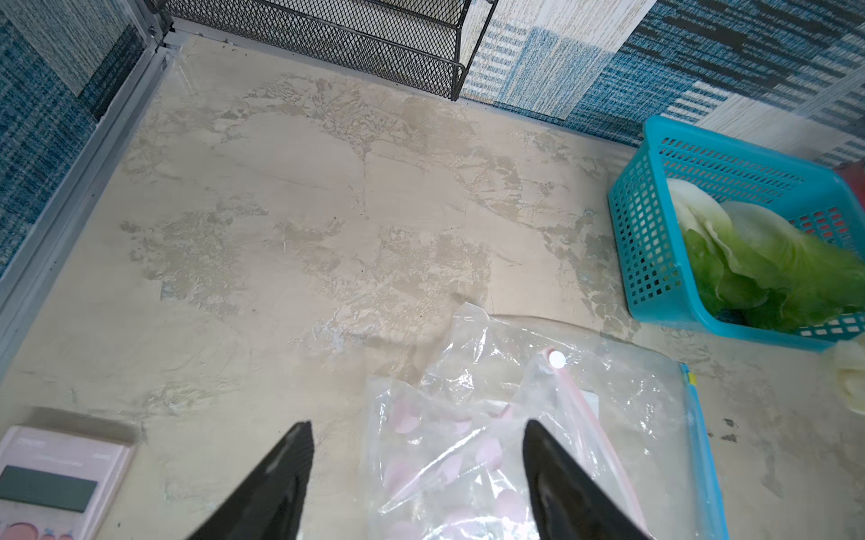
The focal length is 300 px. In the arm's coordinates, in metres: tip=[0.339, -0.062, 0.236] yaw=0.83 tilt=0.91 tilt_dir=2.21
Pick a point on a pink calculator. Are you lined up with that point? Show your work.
Pink calculator: at (61, 471)
Going straight down, the gripper lands at: (364, 415)
Offset right in the picture ≈ -0.218 m
Offset up in the picture ≈ -0.034 m
Picture right, in the arm's axes = (cos(yaw), sin(yaw)) = (cos(0.83), sin(0.83)) = (0.675, 0.738)
Picture up, in the arm's axes = (-sin(yaw), cos(yaw)) = (-0.738, 0.675)
Move = offset right · picture right + offset up · picture up = -0.218 · (0.675, 0.738) + (-0.034) · (-0.738, 0.675) = (-0.122, -0.184) m
New position = tip + move = (0.339, -0.062) + (-0.122, -0.184) = (0.217, -0.246) m
Distance to move = √((-0.122)² + (-0.184)²) = 0.221 m
Lined up (within 0.02 m)? 0.221 ≥ 0.02, so no
